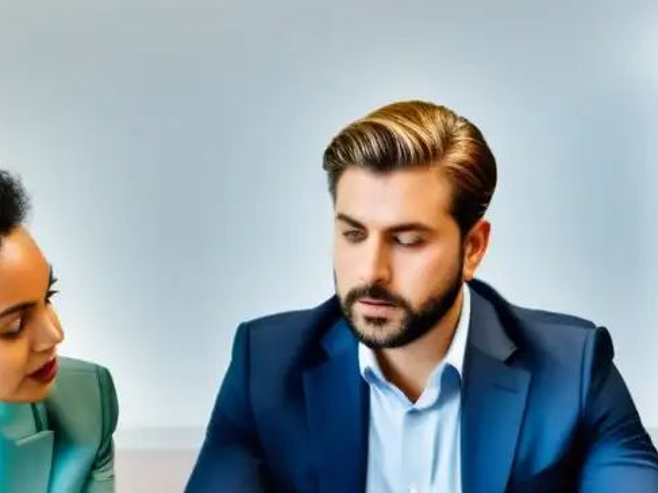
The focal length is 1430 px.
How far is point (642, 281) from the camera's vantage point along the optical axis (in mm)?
3688

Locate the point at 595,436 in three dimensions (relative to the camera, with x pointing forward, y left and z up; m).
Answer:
(2.24, -0.42, -0.30)

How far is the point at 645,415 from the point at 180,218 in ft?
4.31

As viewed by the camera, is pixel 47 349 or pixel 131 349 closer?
pixel 47 349

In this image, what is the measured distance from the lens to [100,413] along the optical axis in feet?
6.96

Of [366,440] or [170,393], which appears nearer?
[366,440]

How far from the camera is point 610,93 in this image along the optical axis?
367cm

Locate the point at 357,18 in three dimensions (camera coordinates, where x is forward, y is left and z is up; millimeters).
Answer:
(3658, -72, 575)

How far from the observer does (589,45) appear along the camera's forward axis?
368cm

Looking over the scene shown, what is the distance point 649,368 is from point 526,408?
157 cm

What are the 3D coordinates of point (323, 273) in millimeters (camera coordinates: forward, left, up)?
(3681, 14, -70)

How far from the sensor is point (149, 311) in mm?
3646

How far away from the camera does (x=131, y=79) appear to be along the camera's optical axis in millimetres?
3626

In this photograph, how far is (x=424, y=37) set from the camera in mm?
3667

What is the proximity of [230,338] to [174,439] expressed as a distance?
301mm

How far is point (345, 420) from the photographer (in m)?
2.23

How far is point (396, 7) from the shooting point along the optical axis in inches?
144

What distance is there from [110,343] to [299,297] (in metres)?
0.49

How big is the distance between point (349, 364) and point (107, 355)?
4.91ft

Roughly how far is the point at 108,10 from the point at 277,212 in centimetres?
65

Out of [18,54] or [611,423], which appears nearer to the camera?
[611,423]
